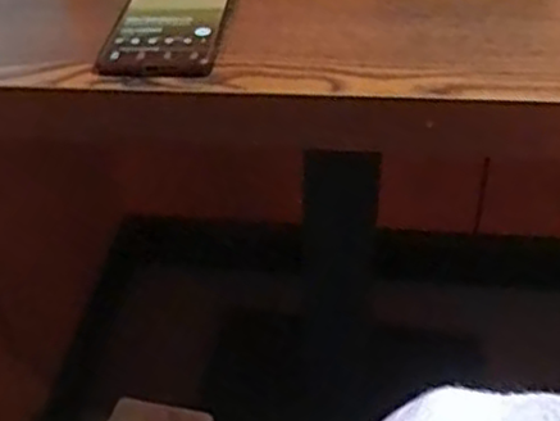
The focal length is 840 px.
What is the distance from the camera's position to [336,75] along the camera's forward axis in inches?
20.31

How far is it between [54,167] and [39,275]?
141 millimetres

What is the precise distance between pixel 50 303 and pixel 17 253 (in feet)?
0.423

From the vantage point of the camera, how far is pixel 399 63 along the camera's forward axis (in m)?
0.524

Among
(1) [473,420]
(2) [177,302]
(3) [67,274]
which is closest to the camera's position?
(1) [473,420]

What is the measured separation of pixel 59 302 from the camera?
3.555ft

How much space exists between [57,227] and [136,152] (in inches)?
6.89

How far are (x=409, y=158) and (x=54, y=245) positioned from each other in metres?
0.601

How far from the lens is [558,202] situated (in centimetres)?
130.5

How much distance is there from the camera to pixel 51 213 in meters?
0.998

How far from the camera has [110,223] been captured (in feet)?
3.884

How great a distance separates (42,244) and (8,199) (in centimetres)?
11.7

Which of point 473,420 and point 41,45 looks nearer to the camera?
point 473,420

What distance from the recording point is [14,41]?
57.2 cm

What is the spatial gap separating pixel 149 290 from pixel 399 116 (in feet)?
1.695

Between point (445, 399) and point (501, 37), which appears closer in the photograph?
point (445, 399)

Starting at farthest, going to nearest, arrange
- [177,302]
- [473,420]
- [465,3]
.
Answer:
1. [177,302]
2. [465,3]
3. [473,420]

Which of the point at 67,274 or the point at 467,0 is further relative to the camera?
the point at 67,274

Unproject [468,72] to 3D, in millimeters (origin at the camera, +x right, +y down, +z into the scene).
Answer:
(113, -83, 511)

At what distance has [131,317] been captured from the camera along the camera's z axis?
144.0cm

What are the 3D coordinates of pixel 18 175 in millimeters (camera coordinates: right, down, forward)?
(-286, -39, 900)

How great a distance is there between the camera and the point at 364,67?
1.722 feet

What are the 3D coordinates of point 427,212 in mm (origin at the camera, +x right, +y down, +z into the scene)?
(237, 3, 1370)
